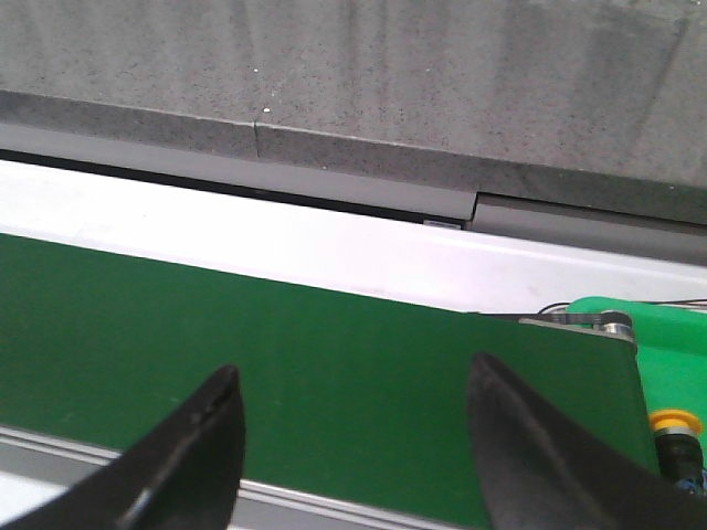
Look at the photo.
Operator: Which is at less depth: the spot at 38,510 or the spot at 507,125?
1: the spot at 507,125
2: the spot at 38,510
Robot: 2
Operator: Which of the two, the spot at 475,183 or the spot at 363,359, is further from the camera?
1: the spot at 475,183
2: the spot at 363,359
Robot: 1
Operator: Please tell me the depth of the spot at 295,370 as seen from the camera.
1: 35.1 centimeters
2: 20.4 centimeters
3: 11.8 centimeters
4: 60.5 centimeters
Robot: 1
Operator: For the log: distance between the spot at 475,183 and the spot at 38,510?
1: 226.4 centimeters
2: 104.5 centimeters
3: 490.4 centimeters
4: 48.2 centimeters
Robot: 4
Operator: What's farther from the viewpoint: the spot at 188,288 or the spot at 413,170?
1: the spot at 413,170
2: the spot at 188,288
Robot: 1
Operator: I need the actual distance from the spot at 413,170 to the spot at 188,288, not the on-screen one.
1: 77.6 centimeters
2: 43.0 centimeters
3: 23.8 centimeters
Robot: 3
